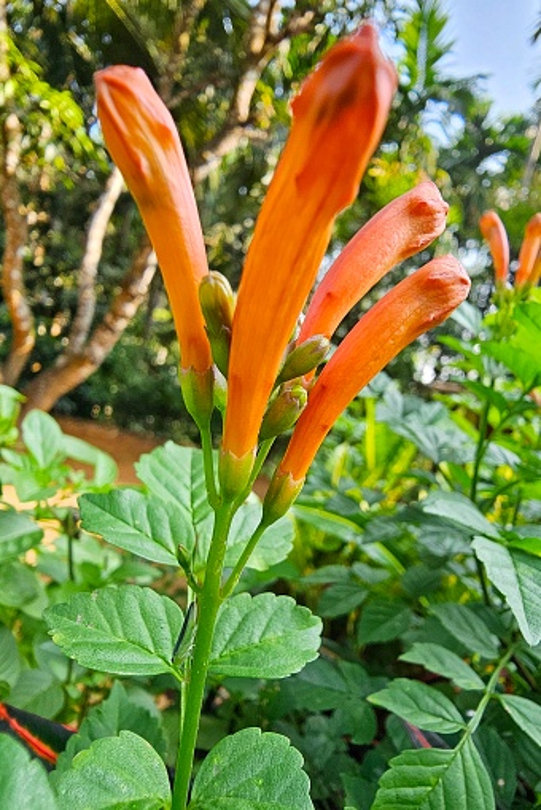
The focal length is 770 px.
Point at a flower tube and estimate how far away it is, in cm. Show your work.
Location: (303, 221)
Endpoints: (226, 467), (369, 24)
Span in the image = √((369 - 226)² + (467 - 24)²) = 466 px
Real span ≈ 4.6 cm
Distance from the camera = focal length · real span / span in the image = 770 · 4.6 / 466 = 7.6 cm
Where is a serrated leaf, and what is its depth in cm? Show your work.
Location: (118, 629)
Endpoints: (46, 623), (177, 635)
Span in the image = √((177 - 46)² + (635 - 623)²) = 132 px
Real span ≈ 1.6 cm
Distance from the camera = focal length · real span / span in the image = 770 · 1.6 / 132 = 9.3 cm
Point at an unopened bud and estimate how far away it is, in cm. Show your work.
Location: (217, 315)
Endpoints: (214, 271), (225, 374)
Span in the image = √((225 - 214)² + (374 - 271)²) = 104 px
Real span ≈ 1.2 cm
Distance from the camera = focal length · real span / span in the image = 770 · 1.2 / 104 = 8.9 cm
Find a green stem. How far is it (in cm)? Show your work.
Location: (201, 654)
Endpoints: (179, 807), (226, 505)
Span in the image = √((226 - 179)² + (807 - 505)²) = 306 px
Real span ≈ 3.6 cm
Distance from the camera = focal length · real span / span in the image = 770 · 3.6 / 306 = 9.1 cm
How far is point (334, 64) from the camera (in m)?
0.07
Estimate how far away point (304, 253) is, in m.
0.08
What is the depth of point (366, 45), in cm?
7.1
